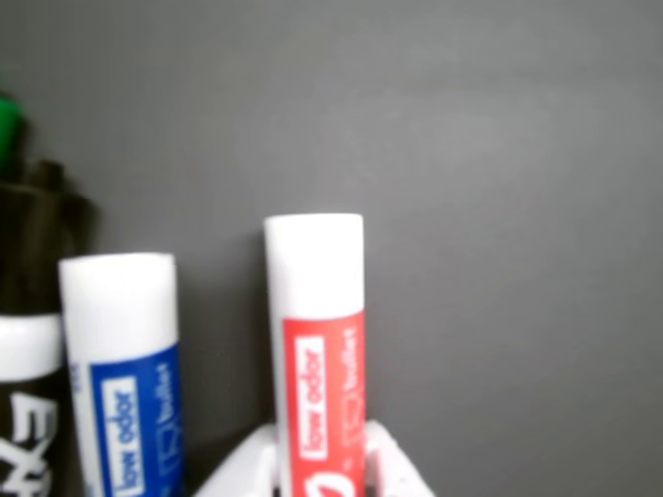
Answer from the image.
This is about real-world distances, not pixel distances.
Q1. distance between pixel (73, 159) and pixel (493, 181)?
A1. About 3.8 inches

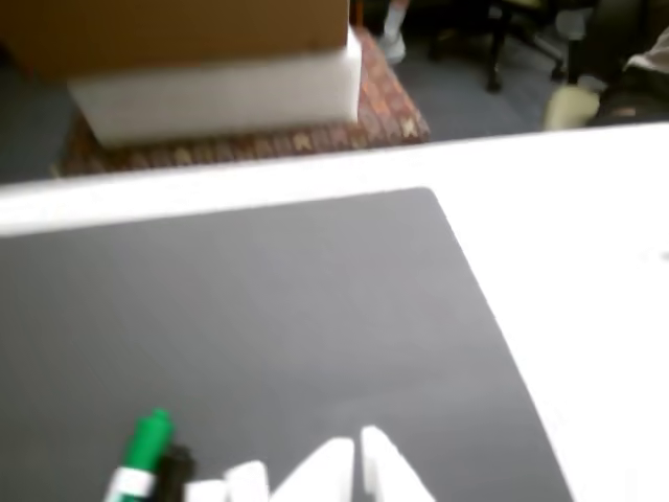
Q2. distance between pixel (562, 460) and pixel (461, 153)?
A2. About 9.5 inches

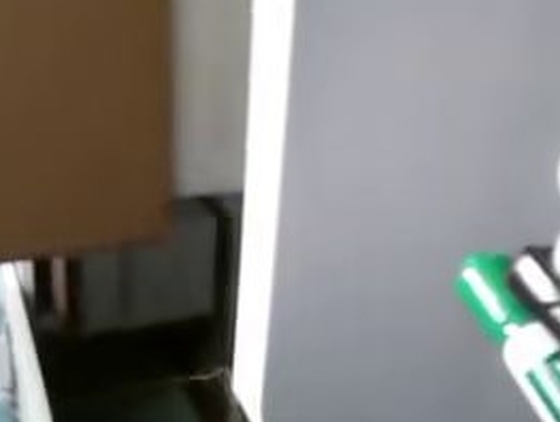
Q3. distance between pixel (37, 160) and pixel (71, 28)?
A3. About 3.6 inches

